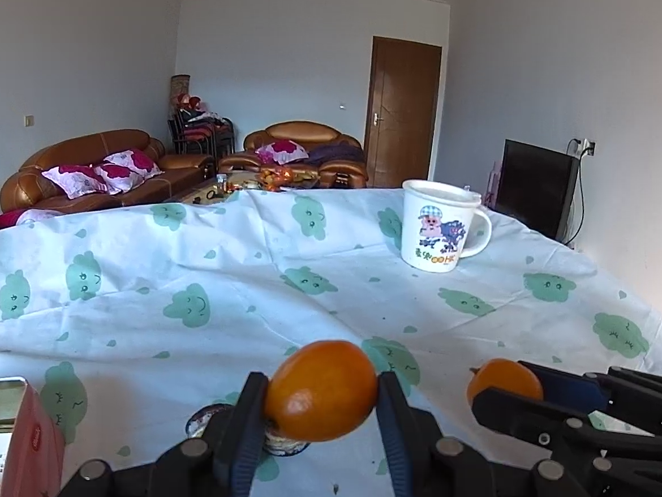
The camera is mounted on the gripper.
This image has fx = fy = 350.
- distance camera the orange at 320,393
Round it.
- about 10 cm
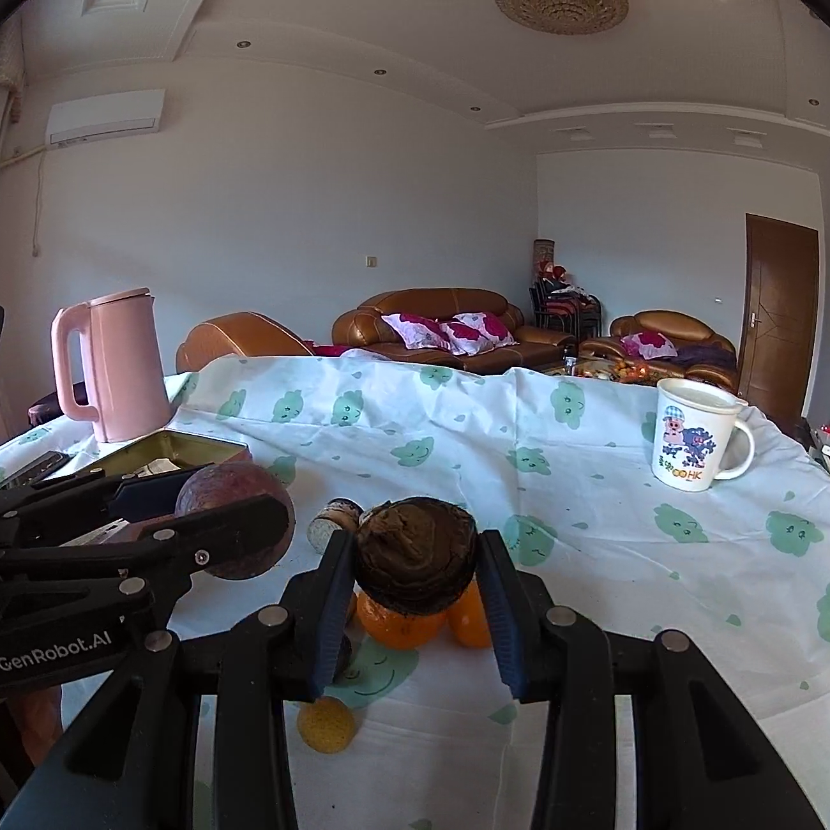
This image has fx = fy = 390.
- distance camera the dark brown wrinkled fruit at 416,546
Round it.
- about 11 cm
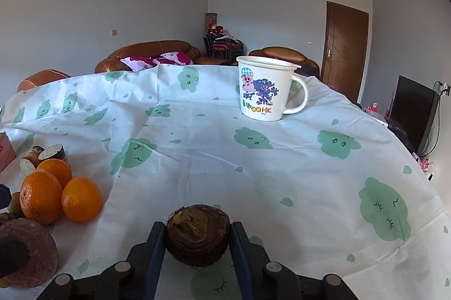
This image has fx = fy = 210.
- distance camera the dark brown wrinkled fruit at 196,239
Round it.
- about 10 cm
